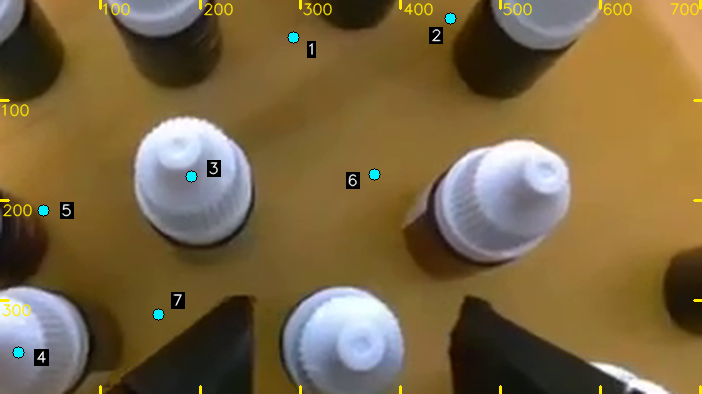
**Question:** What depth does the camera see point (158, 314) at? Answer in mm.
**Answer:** 131 mm.

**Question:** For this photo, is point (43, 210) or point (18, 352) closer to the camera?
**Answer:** Point (18, 352).

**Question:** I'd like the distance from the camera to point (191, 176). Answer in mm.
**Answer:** 92 mm.

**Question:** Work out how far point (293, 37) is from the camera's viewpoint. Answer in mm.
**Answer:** 147 mm.

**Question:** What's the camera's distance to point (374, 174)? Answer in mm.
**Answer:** 142 mm.

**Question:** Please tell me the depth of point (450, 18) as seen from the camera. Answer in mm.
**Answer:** 152 mm.

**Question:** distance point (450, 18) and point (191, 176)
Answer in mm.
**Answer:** 82 mm.

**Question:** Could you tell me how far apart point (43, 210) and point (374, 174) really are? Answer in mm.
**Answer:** 67 mm.

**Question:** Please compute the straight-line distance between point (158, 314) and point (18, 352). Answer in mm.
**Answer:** 45 mm.

